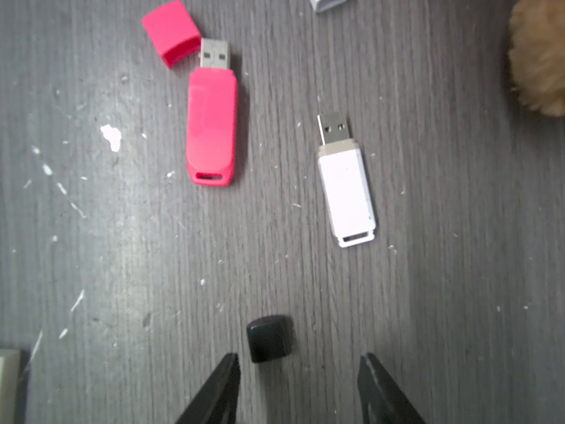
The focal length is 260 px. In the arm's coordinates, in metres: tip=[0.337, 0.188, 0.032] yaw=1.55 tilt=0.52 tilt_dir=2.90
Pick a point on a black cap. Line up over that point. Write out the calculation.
Black cap: pixel (270, 339)
Going straight down, the gripper lands at: (300, 343)
Gap right in the image ≈ -0.013 m
Gap up in the image ≈ 0.005 m
Image right, in the arm's axes = (cos(yaw), sin(yaw)) = (cos(1.55), sin(1.55)) = (0.021, 1.000)
Image up, in the arm's axes = (-sin(yaw), cos(yaw)) = (-1.000, 0.021)
Move = gap right × image right + gap up × image up = -0.013 × (0.021, 1.000) + 0.005 × (-1.000, 0.021) = (-0.005, -0.013) m
Goal = tip + move = (0.337, 0.188) + (-0.005, -0.013) = (0.332, 0.175) m
Distance to move = √((-0.005)² + (-0.013)²) = 0.014 m
Already lined up (within 0.02 m)? 0.014 < 0.02, so yes
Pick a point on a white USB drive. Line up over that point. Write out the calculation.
White USB drive: pixel (346, 186)
Going straight down, the gripper lands at: (300, 343)
Gap right in the image ≈ 0.018 m
Gap up in the image ≈ 0.064 m
Image right, in the arm's axes = (cos(yaw), sin(yaw)) = (cos(1.55), sin(1.55)) = (0.021, 1.000)
Image up, in the arm's axes = (-sin(yaw), cos(yaw)) = (-1.000, 0.021)
Move = gap right × image right + gap up × image up = 0.018 × (0.021, 1.000) + 0.064 × (-1.000, 0.021) = (-0.064, 0.019) m
Goal = tip + move = (0.337, 0.188) + (-0.064, 0.019) = (0.273, 0.207) m
Distance to move = √((-0.064)² + 0.019²) = 0.067 m
Already lined up (within 0.02 m)? 0.067 ≥ 0.02, so no
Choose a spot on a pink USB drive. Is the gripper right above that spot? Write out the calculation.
Pink USB drive: pixel (211, 127)
Going straight down, the gripper lands at: (300, 343)
Gap right in the image ≈ -0.039 m
Gap up in the image ≈ 0.085 m
Image right, in the arm's axes = (cos(yaw), sin(yaw)) = (cos(1.55), sin(1.55)) = (0.021, 1.000)
Image up, in the arm's axes = (-sin(yaw), cos(yaw)) = (-1.000, 0.021)
Move = gap right × image right + gap up × image up = -0.039 × (0.021, 1.000) + 0.085 × (-1.000, 0.021) = (-0.086, -0.037) m
Goal = tip + move = (0.337, 0.188) + (-0.086, -0.037) = (0.251, 0.151) m
Distance to move = √((-0.086)² + (-0.037)²) = 0.094 m
Lined up (within 0.02 m)? 0.094 ≥ 0.02, so no
